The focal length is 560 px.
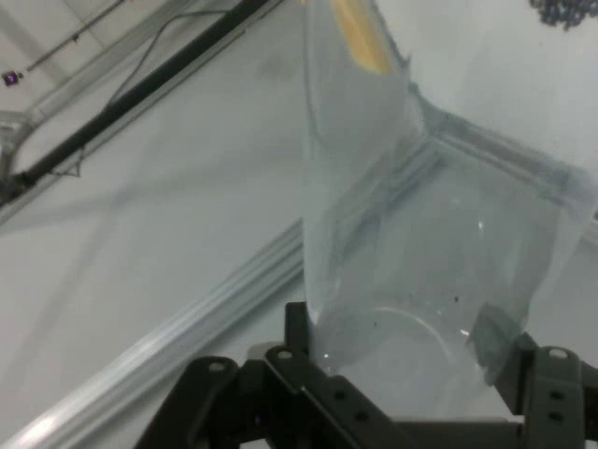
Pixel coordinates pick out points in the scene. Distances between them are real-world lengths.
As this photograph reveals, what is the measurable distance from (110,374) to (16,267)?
3.048 feet

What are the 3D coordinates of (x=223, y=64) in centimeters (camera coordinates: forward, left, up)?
(197.6, 26.4, 55.7)

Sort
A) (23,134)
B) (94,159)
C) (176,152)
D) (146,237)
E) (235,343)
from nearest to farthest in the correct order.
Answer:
1. (235,343)
2. (146,237)
3. (176,152)
4. (94,159)
5. (23,134)

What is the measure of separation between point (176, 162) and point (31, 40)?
7.865 feet

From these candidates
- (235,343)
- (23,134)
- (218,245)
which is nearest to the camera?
(235,343)

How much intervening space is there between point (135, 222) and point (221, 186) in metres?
0.289

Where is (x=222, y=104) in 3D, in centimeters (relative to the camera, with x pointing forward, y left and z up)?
(172.5, 23.4, 36.5)

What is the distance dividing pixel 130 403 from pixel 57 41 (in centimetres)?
308.3

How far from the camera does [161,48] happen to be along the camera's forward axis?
2.789 m

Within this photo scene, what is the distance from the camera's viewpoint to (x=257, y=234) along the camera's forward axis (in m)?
1.152

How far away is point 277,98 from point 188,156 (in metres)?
0.300

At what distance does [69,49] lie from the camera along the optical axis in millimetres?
3464

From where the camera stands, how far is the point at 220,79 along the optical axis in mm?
1887

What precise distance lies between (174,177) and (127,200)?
6.66 inches

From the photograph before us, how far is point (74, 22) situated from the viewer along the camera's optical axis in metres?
3.434

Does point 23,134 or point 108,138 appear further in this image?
point 23,134

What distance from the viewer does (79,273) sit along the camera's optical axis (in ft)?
4.805

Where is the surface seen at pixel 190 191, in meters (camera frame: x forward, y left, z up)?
(1.443, 0.280, 0.083)

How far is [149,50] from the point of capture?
2.807 metres

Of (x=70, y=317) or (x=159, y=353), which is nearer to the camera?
(x=159, y=353)

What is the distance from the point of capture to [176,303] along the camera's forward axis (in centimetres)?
112.7

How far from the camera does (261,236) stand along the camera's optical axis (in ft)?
3.737
